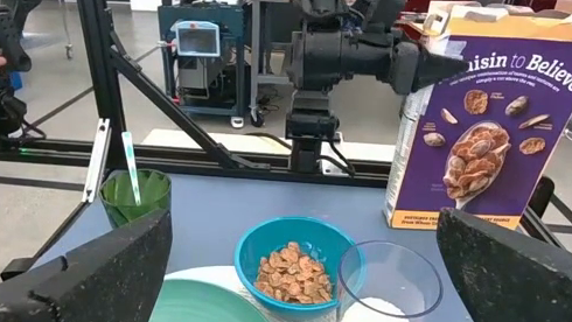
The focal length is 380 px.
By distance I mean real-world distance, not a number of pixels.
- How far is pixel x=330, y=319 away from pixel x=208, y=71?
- about 2.46 m
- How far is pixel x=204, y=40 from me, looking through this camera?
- about 2.40 m
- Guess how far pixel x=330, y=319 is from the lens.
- about 0.43 m
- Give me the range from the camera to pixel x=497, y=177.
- about 0.54 m
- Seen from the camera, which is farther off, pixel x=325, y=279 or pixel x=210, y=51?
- pixel x=210, y=51
